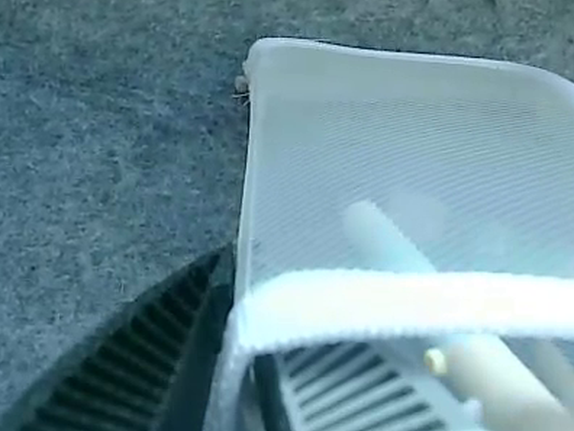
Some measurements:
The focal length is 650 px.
Of the spot at pixel <97, 180> and the spot at pixel <165, 399>, which has the smaller depth?
a. the spot at pixel <97, 180>
b. the spot at pixel <165, 399>
Answer: b
Can you tell how far the spot at pixel <463, 225> is from the camera?
a. 16.1cm
b. 24.3cm
c. 10.6cm
d. 7.0cm
Answer: b
What's the z-distance of the spot at pixel <251, 45> from the camera?
a. 15.5cm
b. 28.3cm
Answer: b
What depth does the camera see the spot at pixel <128, 337> at?
a. 23.0cm
b. 10.7cm
c. 105.8cm
d. 49.3cm
Answer: b
What is the Euclidean distance between the spot at pixel <194, 240> and the spot at pixel <251, 45>?
a. 8.8cm
b. 4.9cm
Answer: a
From the camera's viewpoint, is the spot at pixel <194, 240> closer in than the spot at pixel <42, 393>?
a. No
b. Yes
Answer: a
